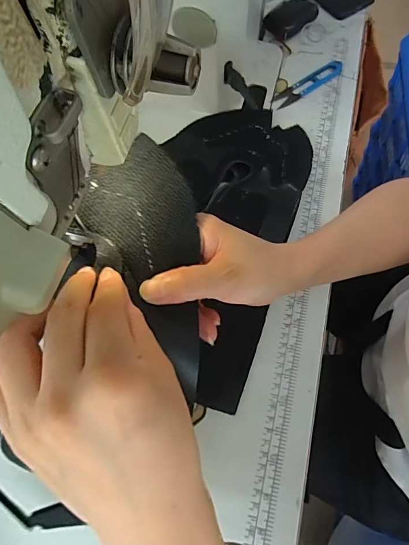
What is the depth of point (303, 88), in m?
0.55
